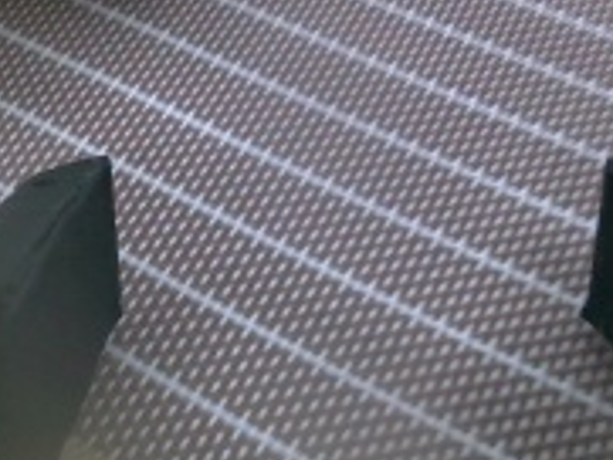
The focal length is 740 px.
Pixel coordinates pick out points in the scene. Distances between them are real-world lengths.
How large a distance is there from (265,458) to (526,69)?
0.078 meters

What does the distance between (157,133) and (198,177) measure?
11 mm

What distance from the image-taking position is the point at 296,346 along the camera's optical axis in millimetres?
110

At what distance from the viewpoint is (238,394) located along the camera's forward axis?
0.107 m

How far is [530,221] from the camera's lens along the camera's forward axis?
11.8 cm

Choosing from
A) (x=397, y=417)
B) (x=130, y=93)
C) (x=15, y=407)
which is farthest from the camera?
(x=130, y=93)

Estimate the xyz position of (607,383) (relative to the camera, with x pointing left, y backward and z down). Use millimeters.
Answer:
(-43, -108, 22)

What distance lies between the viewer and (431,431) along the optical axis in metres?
0.105

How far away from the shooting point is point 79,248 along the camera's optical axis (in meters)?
0.075

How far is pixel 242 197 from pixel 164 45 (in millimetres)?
34

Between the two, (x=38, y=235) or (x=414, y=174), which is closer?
(x=38, y=235)

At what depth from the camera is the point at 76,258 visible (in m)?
0.075

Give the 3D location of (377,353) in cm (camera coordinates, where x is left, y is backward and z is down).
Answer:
(-1.0, -10.9, 1.8)

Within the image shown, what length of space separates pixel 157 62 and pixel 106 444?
0.213ft

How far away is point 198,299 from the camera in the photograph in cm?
11.2

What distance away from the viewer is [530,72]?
0.129 metres

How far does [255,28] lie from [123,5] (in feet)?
0.085

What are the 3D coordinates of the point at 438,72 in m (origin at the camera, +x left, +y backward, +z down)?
(-0.023, -0.129, -0.028)

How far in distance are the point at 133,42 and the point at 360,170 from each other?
4.8 cm

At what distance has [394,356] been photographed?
109 mm

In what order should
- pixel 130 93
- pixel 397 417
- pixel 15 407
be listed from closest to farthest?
pixel 15 407, pixel 397 417, pixel 130 93

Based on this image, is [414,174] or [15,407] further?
[414,174]

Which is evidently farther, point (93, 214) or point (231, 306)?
point (231, 306)
